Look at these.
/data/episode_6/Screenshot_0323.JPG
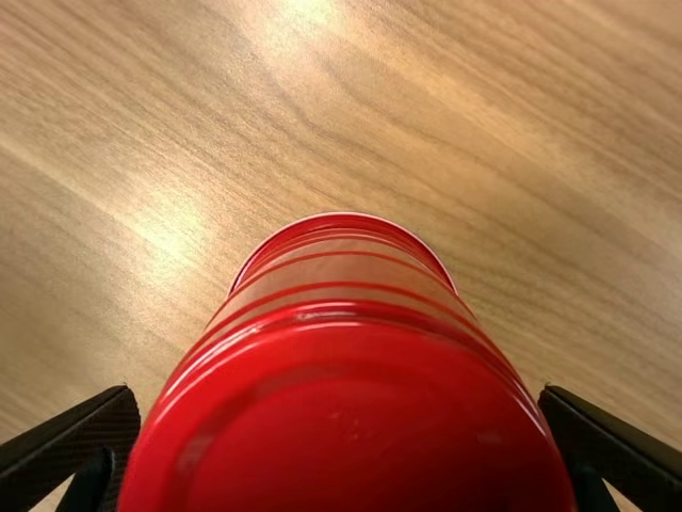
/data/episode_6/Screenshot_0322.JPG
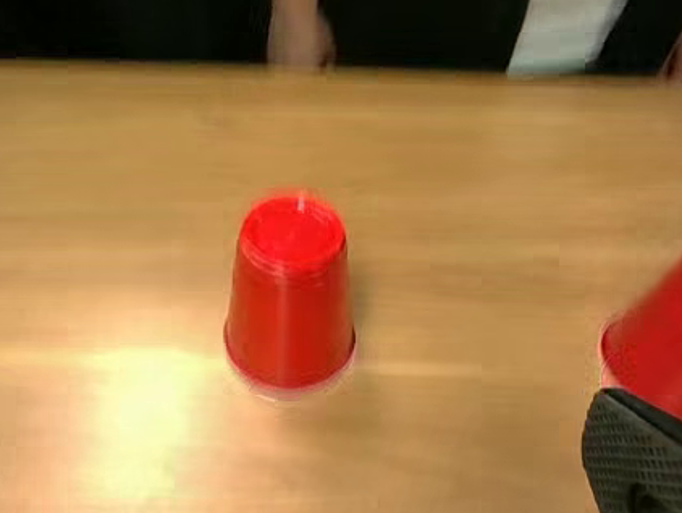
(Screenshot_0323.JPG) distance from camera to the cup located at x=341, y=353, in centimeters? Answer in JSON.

{"result_cm": 5.5}

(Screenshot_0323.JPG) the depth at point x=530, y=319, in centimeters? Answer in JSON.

{"result_cm": 16.5}

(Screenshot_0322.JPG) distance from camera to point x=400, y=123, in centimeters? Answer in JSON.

{"result_cm": 61.8}

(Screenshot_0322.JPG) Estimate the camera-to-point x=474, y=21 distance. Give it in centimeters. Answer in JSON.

{"result_cm": 67.8}

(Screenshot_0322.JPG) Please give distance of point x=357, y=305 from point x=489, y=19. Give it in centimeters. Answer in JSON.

{"result_cm": 38.0}

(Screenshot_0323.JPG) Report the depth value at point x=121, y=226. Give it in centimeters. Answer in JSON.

{"result_cm": 16.6}

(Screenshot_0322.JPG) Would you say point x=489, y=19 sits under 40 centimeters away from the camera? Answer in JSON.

{"result": false}

